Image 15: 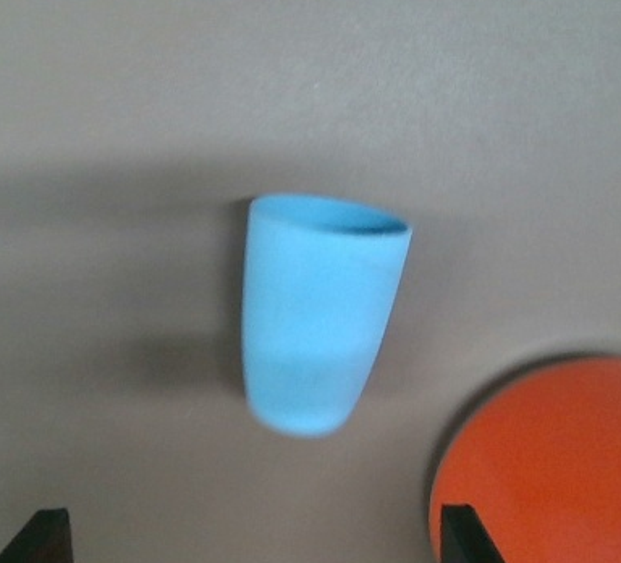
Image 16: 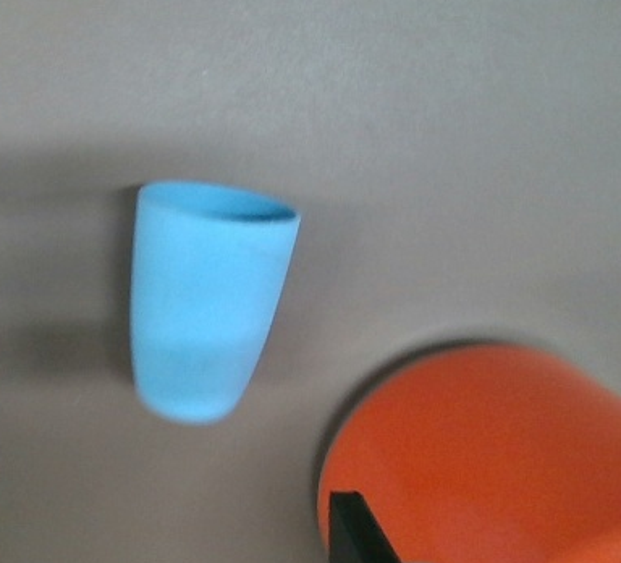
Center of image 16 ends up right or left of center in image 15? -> Right
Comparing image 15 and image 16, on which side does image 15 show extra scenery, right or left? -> Left
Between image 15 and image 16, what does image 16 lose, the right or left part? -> Left
